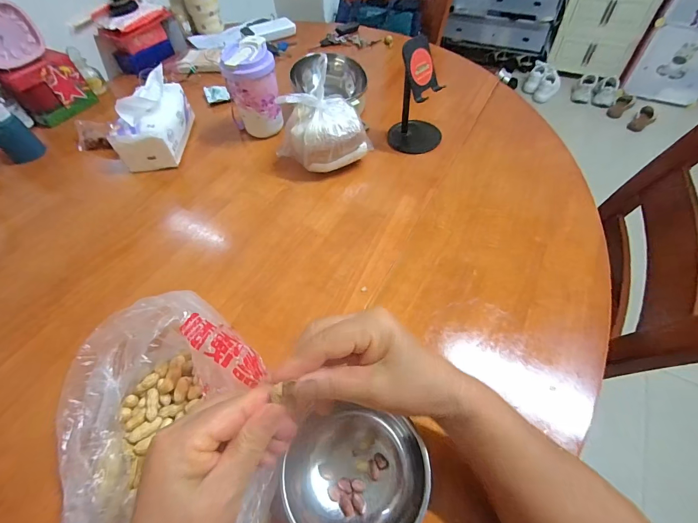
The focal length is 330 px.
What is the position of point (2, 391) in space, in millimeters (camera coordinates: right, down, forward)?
(-390, 146, 371)

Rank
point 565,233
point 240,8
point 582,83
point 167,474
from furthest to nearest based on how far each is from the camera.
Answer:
point 582,83, point 240,8, point 565,233, point 167,474

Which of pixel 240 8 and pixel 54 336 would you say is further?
pixel 240 8

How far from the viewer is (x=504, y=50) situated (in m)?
2.300

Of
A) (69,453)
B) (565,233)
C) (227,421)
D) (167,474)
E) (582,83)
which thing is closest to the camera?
(167,474)

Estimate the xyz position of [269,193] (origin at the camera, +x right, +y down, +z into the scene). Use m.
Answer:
(-0.133, -0.114, 0.548)

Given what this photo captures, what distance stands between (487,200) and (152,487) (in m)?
0.515

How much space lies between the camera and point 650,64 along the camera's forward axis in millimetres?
1888

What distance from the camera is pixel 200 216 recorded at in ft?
1.715

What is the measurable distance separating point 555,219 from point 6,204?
3.083 ft

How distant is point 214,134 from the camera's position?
0.678 meters

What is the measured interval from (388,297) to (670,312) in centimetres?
35.7

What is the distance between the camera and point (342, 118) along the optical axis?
515 mm

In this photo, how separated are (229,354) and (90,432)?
0.496 feet

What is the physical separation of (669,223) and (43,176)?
1133mm

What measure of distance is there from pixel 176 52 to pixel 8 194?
575mm

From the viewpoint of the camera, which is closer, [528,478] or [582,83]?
[528,478]

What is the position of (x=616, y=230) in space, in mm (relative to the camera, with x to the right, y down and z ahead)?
(497, -59, 613)

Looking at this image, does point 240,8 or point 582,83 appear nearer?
point 240,8

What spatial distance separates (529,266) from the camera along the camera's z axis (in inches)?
17.26

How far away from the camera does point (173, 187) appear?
1.935 feet

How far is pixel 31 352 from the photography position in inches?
15.68

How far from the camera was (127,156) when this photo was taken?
0.573 meters
